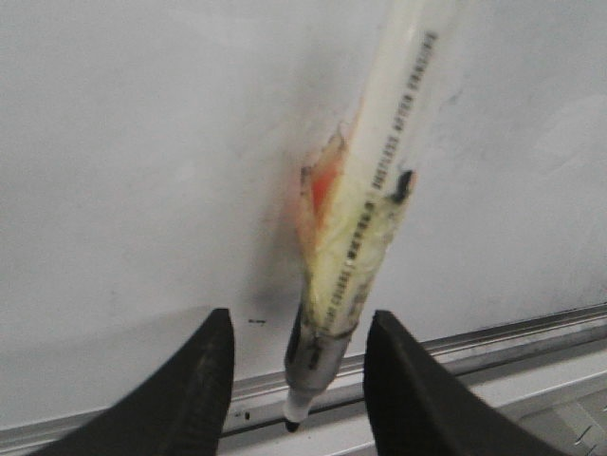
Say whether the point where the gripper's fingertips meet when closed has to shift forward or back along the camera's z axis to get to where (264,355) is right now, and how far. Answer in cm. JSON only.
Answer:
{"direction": "forward", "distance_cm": 2.9}

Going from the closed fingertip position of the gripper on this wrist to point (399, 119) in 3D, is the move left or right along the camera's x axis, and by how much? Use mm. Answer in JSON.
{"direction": "right", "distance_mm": 17}

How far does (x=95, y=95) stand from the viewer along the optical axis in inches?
3.32

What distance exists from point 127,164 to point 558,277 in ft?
0.556

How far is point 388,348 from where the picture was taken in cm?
9.5

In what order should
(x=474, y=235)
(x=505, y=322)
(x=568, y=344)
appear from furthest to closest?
(x=568, y=344) → (x=505, y=322) → (x=474, y=235)

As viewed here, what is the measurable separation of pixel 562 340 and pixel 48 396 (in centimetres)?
20.8

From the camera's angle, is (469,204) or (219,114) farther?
(469,204)

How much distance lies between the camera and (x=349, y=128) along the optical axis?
0.107 metres

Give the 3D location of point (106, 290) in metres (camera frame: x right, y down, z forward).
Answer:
(-0.046, 0.019, 0.109)

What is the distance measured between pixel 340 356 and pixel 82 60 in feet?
0.276

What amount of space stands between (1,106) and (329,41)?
0.061m

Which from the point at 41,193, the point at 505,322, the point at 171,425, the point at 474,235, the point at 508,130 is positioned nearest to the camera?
the point at 171,425

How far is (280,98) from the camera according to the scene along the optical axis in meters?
0.098

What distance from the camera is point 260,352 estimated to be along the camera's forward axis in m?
0.144

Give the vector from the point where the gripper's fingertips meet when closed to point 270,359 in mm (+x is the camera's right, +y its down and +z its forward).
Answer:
(-10, 14, 31)

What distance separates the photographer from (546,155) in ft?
0.463

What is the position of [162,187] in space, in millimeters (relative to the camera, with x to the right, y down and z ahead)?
(-30, -5, 99)

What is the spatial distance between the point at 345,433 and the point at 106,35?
0.179 meters

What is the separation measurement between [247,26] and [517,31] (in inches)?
2.60

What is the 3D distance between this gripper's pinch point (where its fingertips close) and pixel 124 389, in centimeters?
5.3

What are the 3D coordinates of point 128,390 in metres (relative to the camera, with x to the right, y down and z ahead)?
(-0.049, 0.050, 0.131)

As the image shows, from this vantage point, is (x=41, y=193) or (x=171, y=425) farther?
(x=41, y=193)

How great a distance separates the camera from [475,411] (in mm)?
74

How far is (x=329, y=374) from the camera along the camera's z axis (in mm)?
116

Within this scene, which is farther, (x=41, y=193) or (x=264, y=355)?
(x=264, y=355)

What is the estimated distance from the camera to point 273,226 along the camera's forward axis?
0.117 meters
